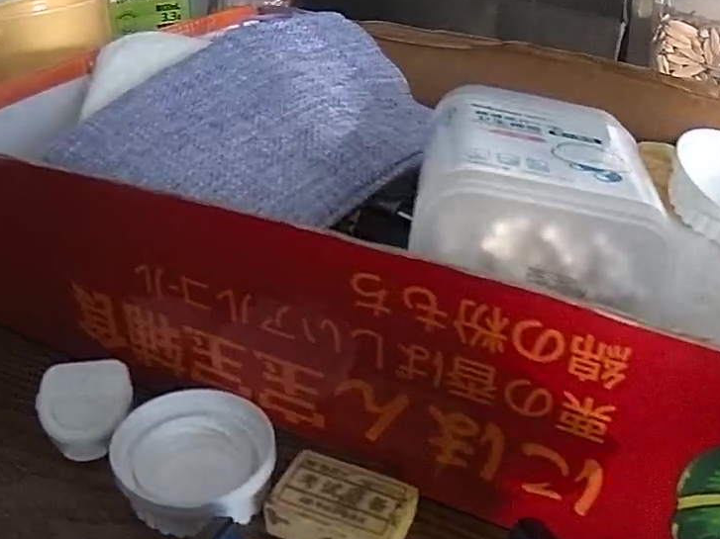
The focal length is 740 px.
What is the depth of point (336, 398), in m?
0.177
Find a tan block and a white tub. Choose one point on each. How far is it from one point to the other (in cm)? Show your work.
Tan block: at (342, 509), depth ≈ 16.9 cm
White tub: at (525, 201), depth ≈ 15.6 cm
Difference in the image plane ≈ 8.0 cm
Depth difference = 16.9 - 15.6 = 1.3 cm
Straight-line distance = √(difference in the image plane² + depth difference²) = √(8.0² + 1.3²) = 8.1 cm
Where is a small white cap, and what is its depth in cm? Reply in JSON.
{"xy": [84, 399], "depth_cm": 19.3}
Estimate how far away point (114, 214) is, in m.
0.174
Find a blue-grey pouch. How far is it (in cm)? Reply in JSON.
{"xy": [267, 122], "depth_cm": 22.3}
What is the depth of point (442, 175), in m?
0.163
